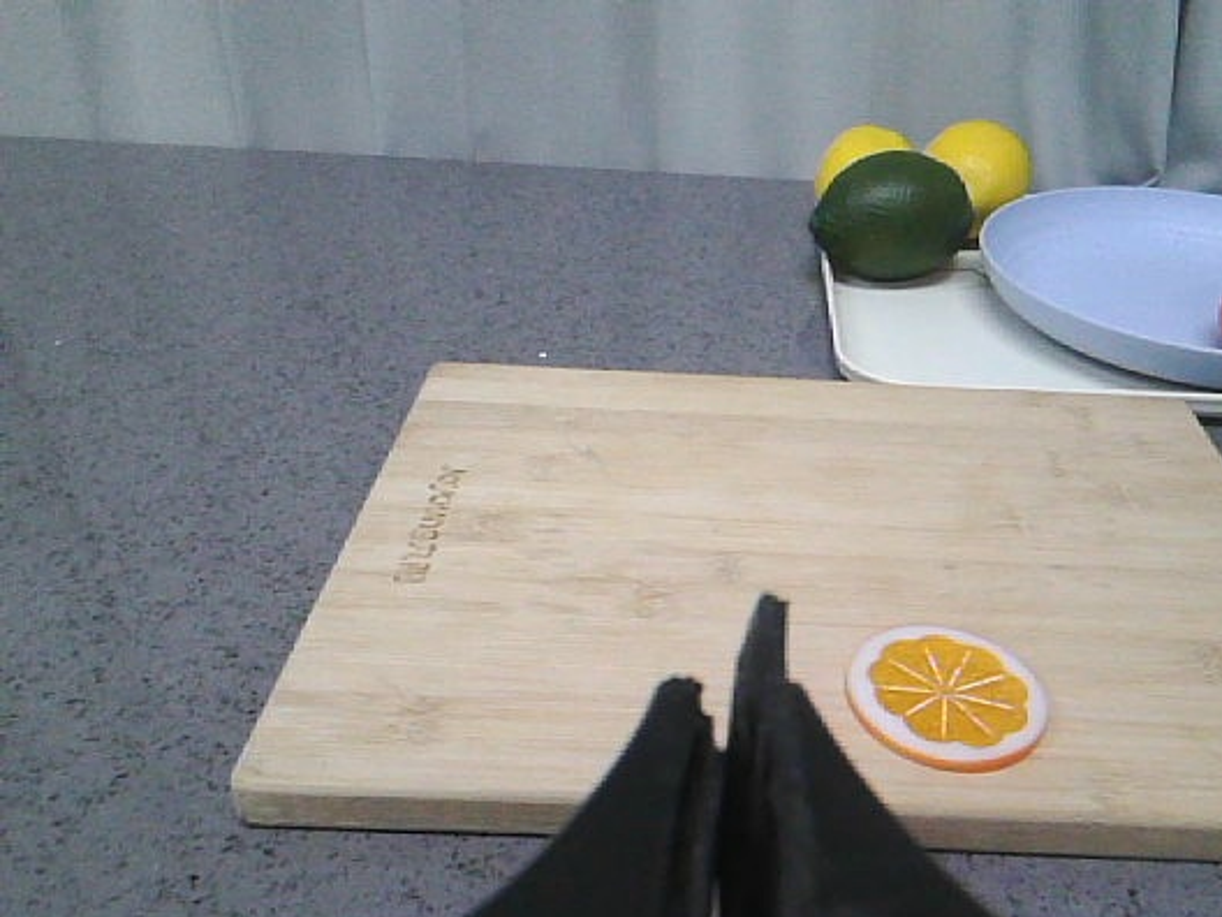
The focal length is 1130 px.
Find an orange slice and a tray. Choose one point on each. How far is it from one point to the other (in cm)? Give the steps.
Orange slice: pixel (938, 693), depth ~ 33.1 cm
Tray: pixel (938, 329), depth ~ 58.1 cm
Offset in the image plane ~ 15.1 cm
Depth offset = 58.1 - 33.1 = 25.0 cm
Distance = sqrt(offset in the image plane**2 + depth offset**2) = sqrt(15.1**2 + 25.0**2) = 29.2 cm
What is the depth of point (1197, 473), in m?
0.448
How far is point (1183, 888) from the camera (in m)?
0.304
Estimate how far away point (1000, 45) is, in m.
0.725
